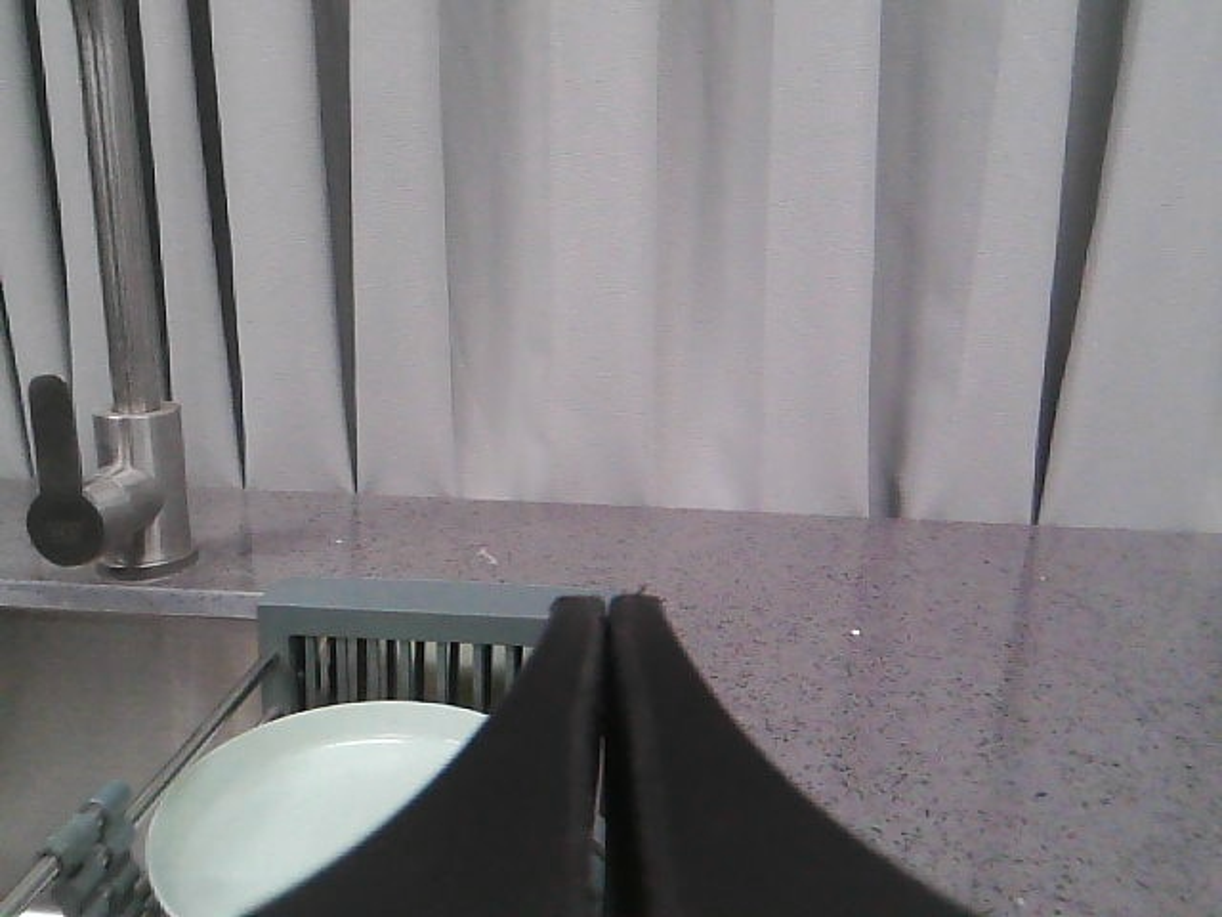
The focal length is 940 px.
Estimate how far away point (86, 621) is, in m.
0.52
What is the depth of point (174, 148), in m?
0.63
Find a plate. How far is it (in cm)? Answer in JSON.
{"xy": [294, 791], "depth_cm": 40.2}
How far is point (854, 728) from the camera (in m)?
0.42
